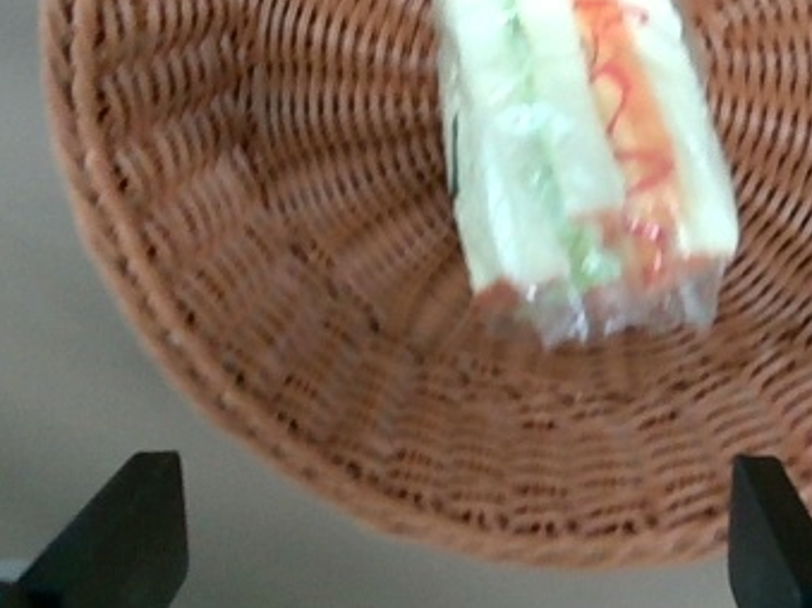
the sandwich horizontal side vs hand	Right.
